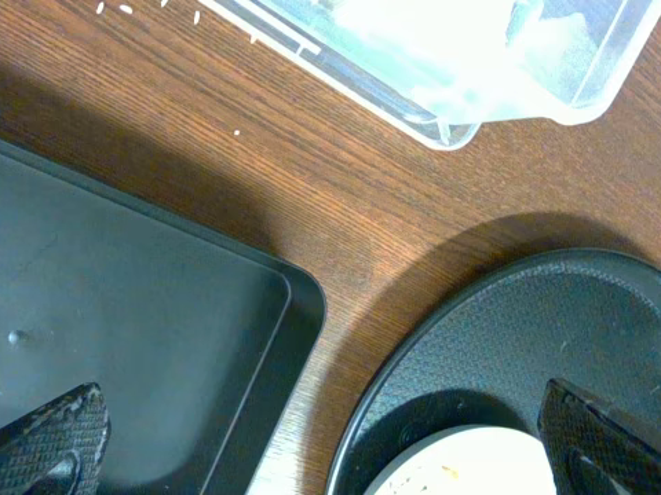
Operator: What's the camera's distance to the point at (299, 124)?
A) 0.46 m B) 0.26 m C) 0.82 m
Robot: B
Operator: Distance of the point at (419, 106) from camera < 0.6 m?
A) No B) Yes
Robot: B
Operator: How far into the scene is the point at (285, 178), counting from the camera?
A) 0.26 m B) 0.41 m
Robot: A
Operator: Please identify which of the point at (149, 154) and the point at (627, 96) is nearest the camera.
A) the point at (627, 96) B) the point at (149, 154)
Robot: B
